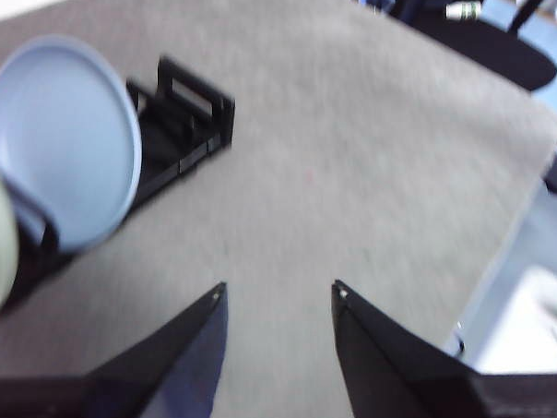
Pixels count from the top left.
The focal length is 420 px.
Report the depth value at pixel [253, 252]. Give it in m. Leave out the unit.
0.470
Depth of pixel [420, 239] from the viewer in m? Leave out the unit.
0.522
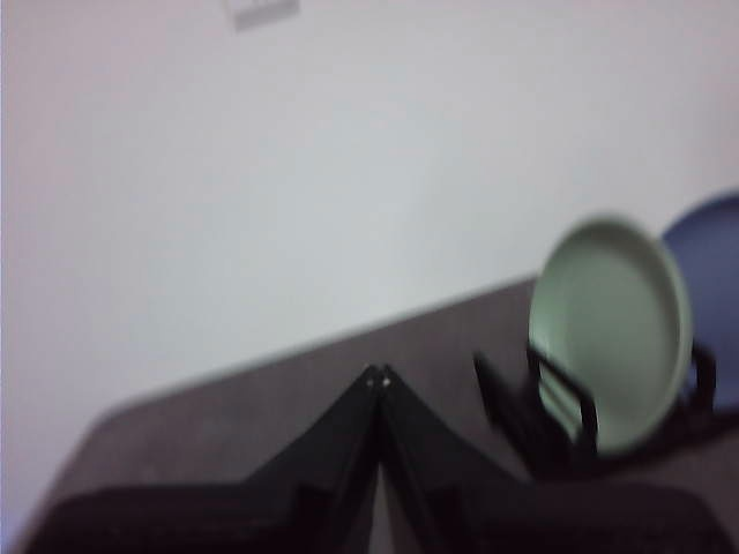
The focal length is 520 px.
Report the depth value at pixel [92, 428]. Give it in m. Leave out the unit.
0.767
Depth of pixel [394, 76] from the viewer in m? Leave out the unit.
0.720
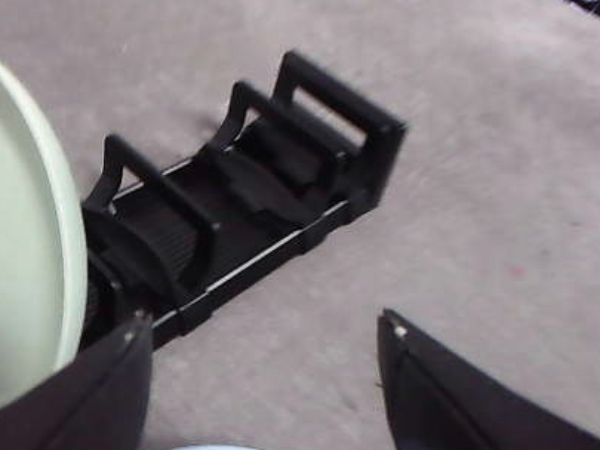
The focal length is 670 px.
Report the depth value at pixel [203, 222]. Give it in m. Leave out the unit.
0.385
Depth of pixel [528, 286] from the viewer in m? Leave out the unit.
0.498
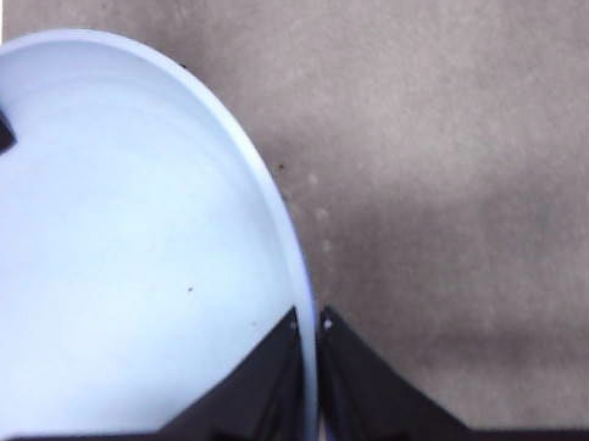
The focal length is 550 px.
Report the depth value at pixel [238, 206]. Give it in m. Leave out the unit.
0.153
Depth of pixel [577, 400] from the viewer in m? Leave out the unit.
0.262
